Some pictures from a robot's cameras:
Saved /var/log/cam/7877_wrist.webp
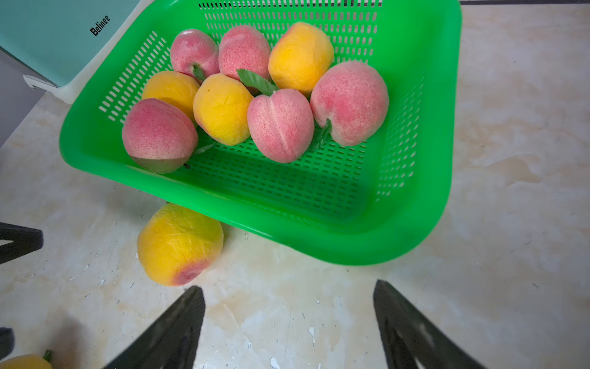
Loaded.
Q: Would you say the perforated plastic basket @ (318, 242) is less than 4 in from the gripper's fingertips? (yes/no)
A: Yes.
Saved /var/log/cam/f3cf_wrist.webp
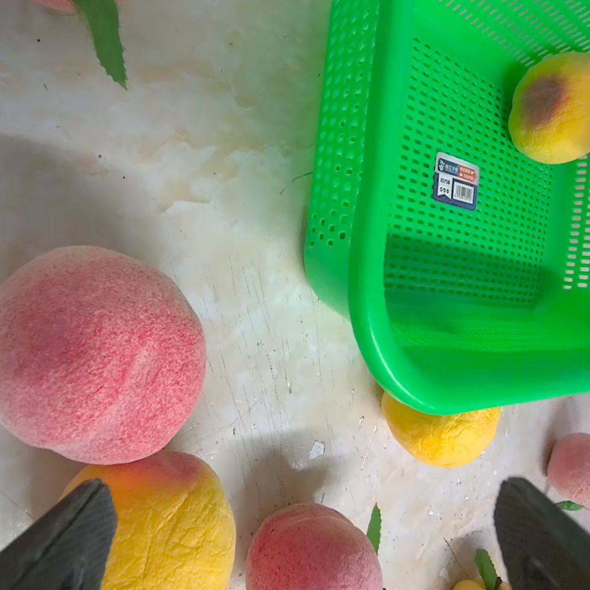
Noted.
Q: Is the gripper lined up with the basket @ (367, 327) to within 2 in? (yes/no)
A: Yes.
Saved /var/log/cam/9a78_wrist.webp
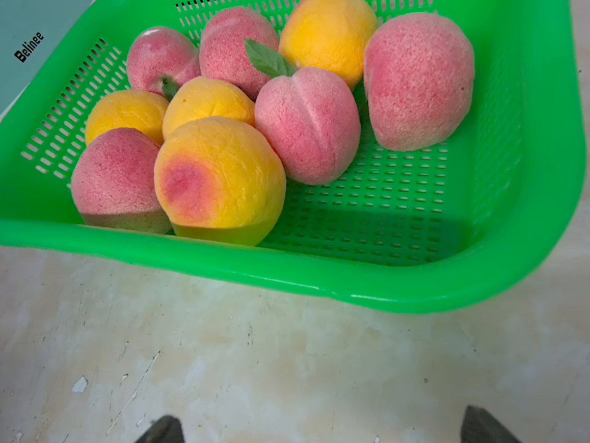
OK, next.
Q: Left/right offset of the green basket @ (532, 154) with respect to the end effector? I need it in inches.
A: right 3.3
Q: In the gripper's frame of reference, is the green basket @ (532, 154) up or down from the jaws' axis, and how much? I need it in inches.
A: up 2.2
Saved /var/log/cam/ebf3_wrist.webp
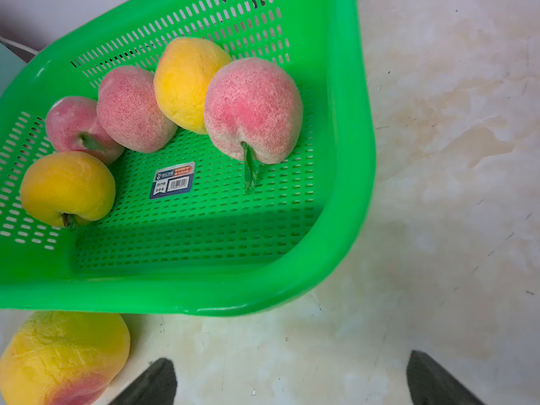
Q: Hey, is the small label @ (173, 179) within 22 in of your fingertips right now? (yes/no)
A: Yes.
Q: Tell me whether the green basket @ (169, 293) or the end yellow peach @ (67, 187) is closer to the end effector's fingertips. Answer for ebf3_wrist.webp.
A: green basket
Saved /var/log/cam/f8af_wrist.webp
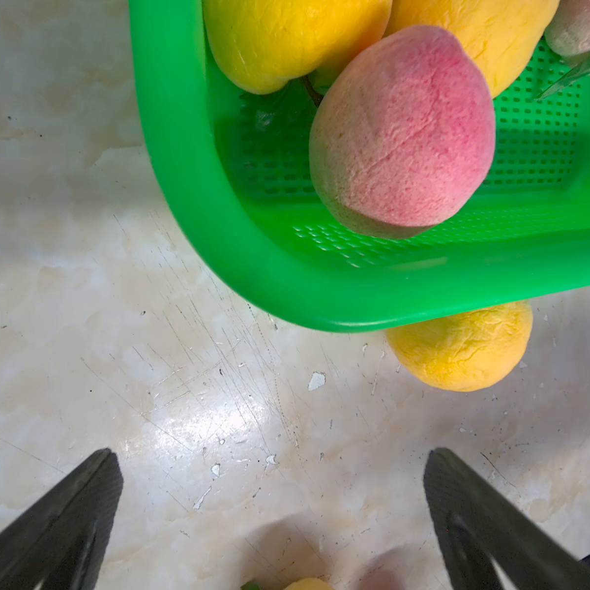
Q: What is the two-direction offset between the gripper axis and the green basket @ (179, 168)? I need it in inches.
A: left 0.8 and up 3.0
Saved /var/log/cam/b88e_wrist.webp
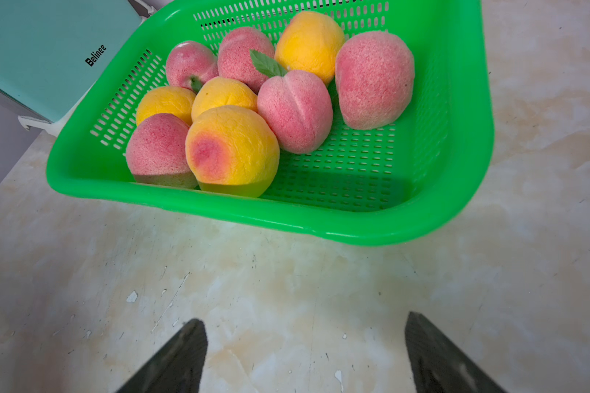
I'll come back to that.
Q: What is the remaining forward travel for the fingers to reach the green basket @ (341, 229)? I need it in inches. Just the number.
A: 1.9
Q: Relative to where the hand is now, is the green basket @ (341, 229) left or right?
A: right
